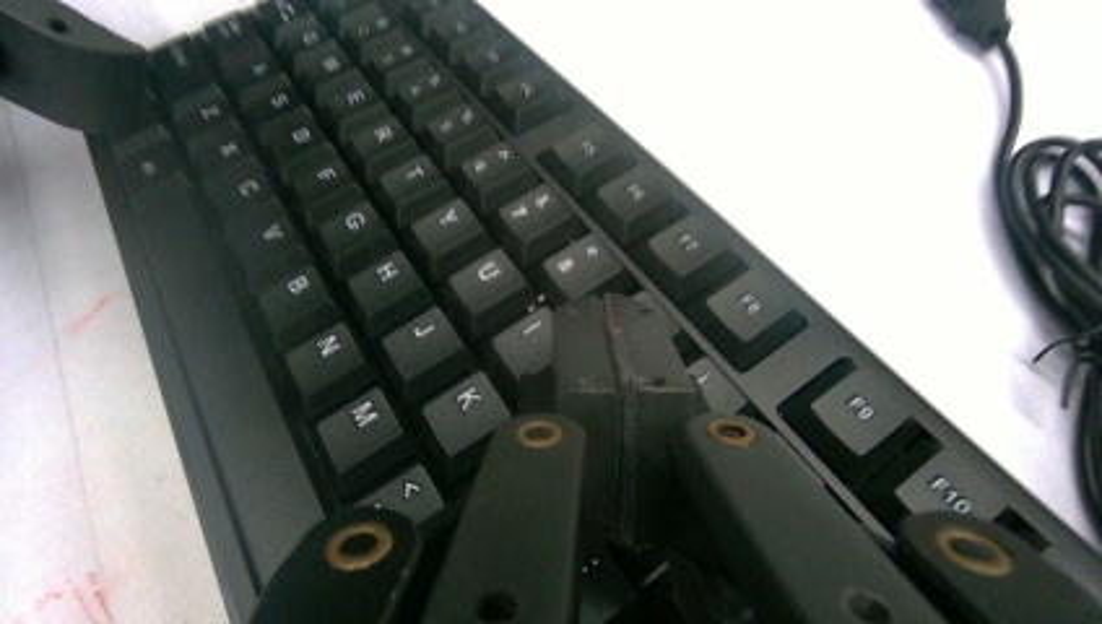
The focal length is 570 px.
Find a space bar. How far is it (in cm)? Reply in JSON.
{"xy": [258, 464], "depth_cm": 11.1}
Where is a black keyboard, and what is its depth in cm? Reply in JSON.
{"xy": [380, 191], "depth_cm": 14.4}
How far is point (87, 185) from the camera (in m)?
0.180
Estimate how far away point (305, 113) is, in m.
0.161
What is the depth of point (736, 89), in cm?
18.3
